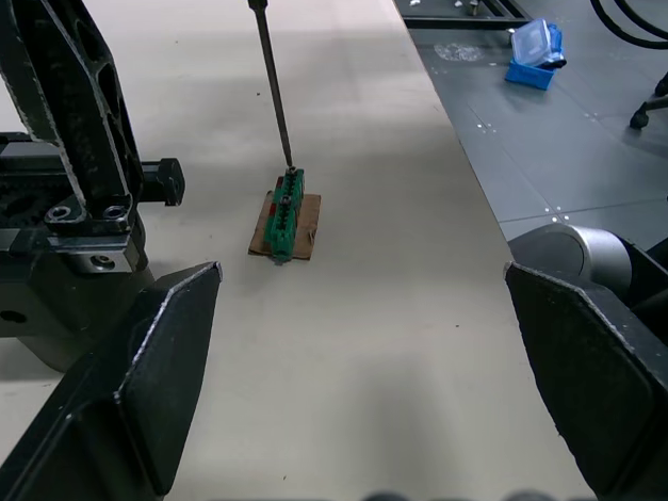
**Question:** Is it the case that the surface at (242,198) lies farther from the camera than the surface at (322,477)?
Options: No | Yes
**Answer:** Yes

**Question:** Give the 3D distance separating the surface at (135,261) and the surface at (157,311).
Options: 49 millimetres | 33 millimetres
**Answer:** 49 millimetres

**Question:** depth of the surface at (135,261)
Options: 40 millimetres | 67 millimetres | 111 millimetres
**Answer:** 111 millimetres

**Question:** How far off is the surface at (322,477) from the surface at (242,198)?
Options: 129 millimetres | 17 millimetres | 65 millimetres | 33 millimetres
**Answer:** 129 millimetres

